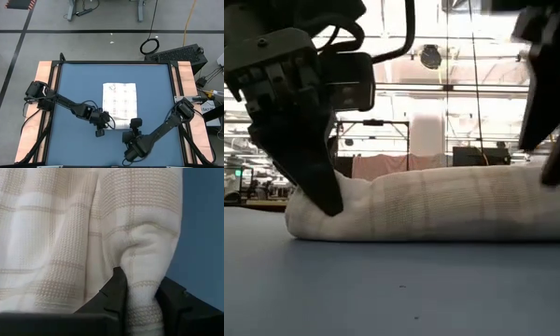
Taking depth into account, the towel at (140, 259) and pixel (200, 197) are 3.9 inches apart.
The segment joining pixel (173, 316) and pixel (190, 255) has a length of 3.3 inches.
Going straight from pixel (67, 261) to pixel (3, 277) covers 1.9 inches.
The estimated depth of the towel at (140, 259) from the camera is 3.3 inches.
Of pixel (190, 255) and pixel (67, 261), the more distant from the viewpoint is pixel (190, 255).
Pixel (204, 169) is more remote from the camera than pixel (173, 316) by 3.3 inches.
